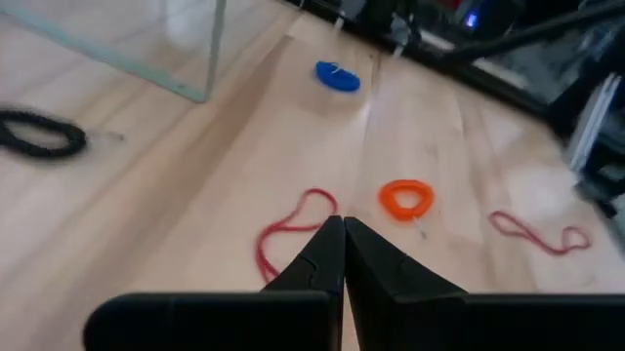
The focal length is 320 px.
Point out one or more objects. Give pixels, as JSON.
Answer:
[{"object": "red band", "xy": [294, 229]}, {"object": "blue band", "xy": [337, 76]}]

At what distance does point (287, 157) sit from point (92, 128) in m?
0.148

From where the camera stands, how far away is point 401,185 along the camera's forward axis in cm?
30.3

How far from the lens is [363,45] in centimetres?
50.6

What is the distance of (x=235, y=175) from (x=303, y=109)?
123 millimetres

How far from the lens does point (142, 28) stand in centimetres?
33.0

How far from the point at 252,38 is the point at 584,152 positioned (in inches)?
20.69

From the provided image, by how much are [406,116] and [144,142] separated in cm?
30.0

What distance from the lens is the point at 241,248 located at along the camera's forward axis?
20.7 centimetres

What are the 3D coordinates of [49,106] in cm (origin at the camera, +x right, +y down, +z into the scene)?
(-19.3, -5.2, 22.7)

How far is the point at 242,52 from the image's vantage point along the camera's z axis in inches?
14.42

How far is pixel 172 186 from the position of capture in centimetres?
21.9

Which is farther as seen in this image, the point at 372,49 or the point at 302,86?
the point at 372,49

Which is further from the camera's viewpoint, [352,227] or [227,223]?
[227,223]

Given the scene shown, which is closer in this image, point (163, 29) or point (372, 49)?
point (163, 29)

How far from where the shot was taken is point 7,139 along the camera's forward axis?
192 millimetres

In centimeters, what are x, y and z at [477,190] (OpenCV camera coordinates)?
(17.9, 1.4, 34.7)

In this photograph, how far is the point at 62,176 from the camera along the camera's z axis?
196 millimetres
